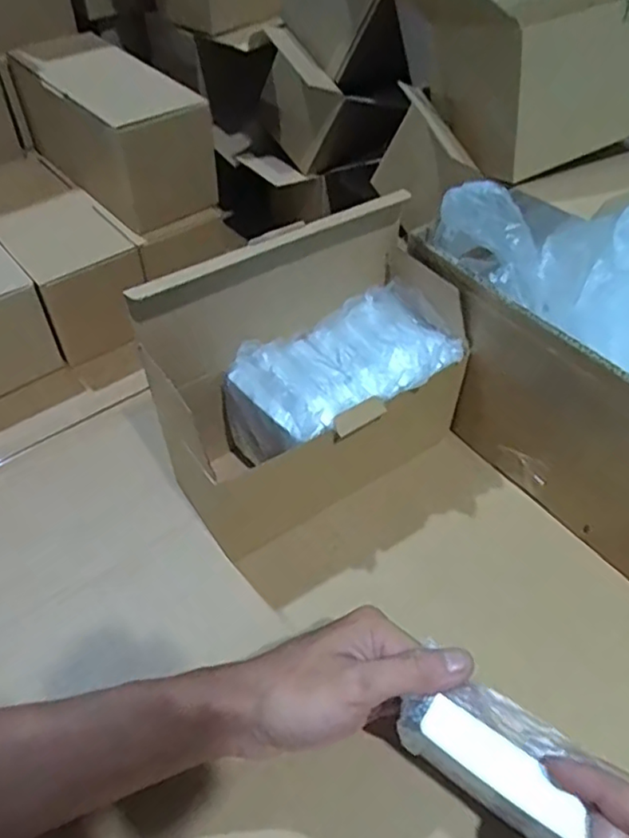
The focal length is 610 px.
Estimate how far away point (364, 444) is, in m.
0.39
